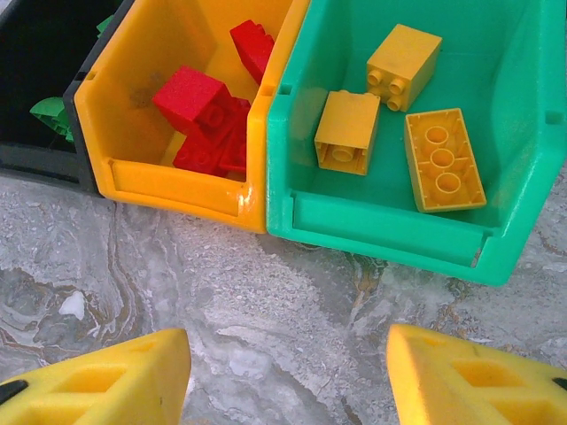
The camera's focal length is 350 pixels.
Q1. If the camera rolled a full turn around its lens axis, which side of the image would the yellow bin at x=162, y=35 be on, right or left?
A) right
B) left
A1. B

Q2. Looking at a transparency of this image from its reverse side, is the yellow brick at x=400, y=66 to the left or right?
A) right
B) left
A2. B

